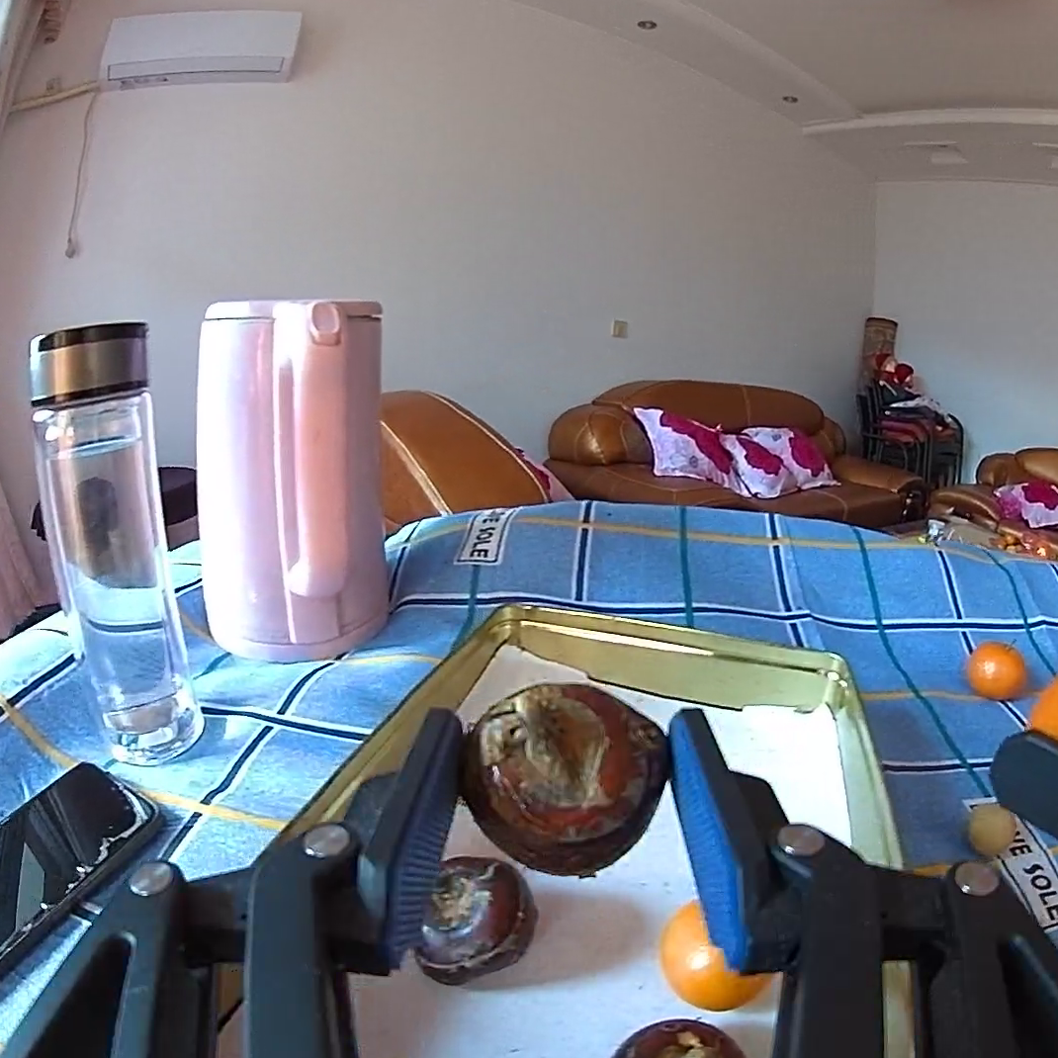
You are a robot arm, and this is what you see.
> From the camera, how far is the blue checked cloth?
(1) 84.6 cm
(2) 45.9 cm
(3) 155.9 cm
(2) 45.9 cm
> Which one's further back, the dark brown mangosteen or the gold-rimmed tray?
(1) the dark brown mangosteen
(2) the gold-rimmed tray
(2) the gold-rimmed tray
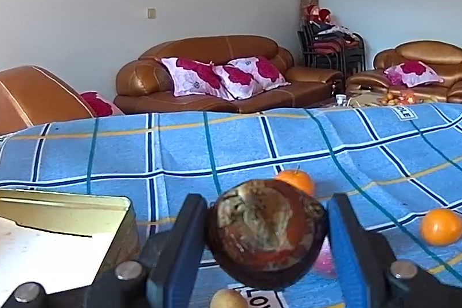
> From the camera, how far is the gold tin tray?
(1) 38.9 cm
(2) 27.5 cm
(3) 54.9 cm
(2) 27.5 cm
